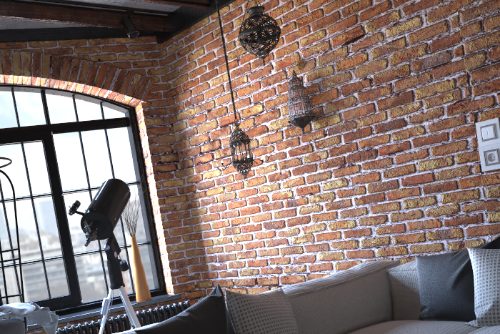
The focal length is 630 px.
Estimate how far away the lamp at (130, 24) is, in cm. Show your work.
Endpoints: (127, 11), (138, 36)
Physical span ≈ 19.9 cm
Span in pixels = sqrt((138 - 127)^2 + (36 - 11)^2) = 27 px
Depth = focal length * physical span / span in pixels = 630 * 19.9 / 27 = 464.3 cm
